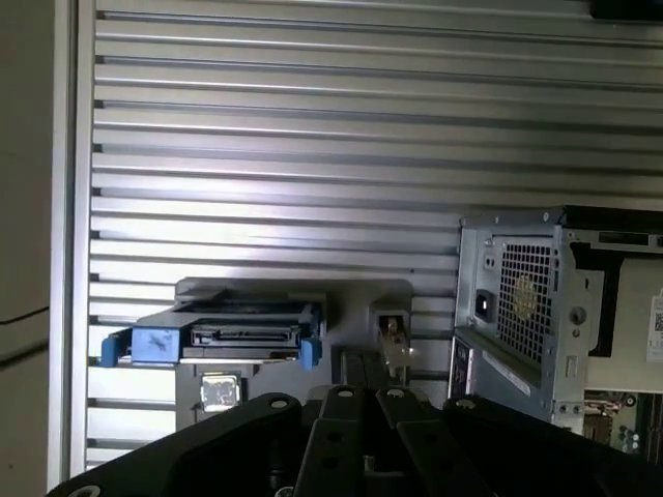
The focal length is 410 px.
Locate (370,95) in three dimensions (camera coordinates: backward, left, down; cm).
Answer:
(-37.0, -3.4, -14.3)

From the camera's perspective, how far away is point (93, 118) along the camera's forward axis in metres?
0.372

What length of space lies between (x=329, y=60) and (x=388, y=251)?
0.181 m

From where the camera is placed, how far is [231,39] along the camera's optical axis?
367mm

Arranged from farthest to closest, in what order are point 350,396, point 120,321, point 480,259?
1. point 120,321
2. point 480,259
3. point 350,396

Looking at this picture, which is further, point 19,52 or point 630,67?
point 19,52

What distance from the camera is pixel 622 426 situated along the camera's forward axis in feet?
1.237

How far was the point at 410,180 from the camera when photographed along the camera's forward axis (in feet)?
1.229

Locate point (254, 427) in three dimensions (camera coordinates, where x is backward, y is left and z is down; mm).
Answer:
(-98, 19, 42)

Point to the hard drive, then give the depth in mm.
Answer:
[243, 338], 228 mm

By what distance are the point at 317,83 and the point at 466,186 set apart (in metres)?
0.165

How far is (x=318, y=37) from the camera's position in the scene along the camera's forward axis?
0.367 m

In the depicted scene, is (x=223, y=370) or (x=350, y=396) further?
(x=223, y=370)

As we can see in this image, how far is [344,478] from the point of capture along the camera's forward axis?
0.075 meters

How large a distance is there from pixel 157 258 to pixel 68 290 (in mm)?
92

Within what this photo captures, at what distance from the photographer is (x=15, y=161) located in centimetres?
116.4

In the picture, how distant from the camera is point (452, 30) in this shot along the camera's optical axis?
367 millimetres

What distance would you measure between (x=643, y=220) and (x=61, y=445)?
0.497 meters
